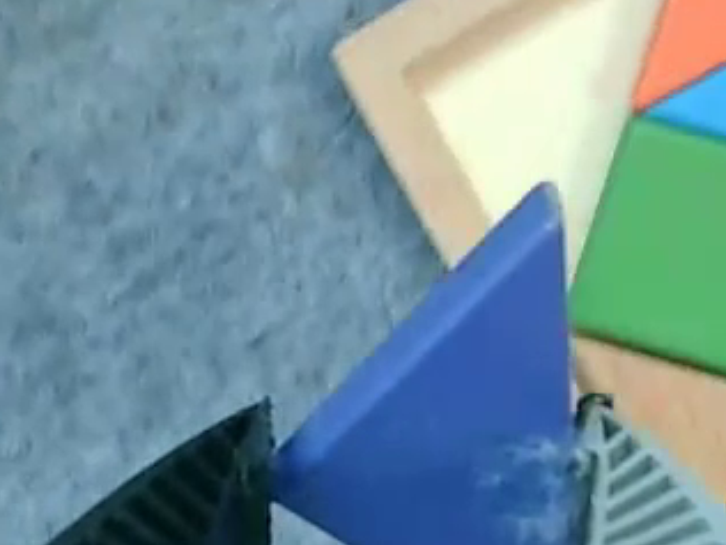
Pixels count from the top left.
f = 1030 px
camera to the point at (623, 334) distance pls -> 174 millimeters
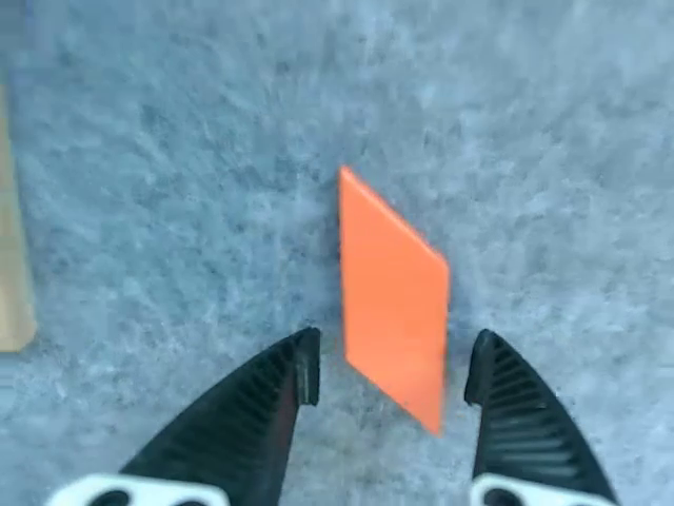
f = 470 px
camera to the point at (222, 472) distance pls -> 78 millimeters
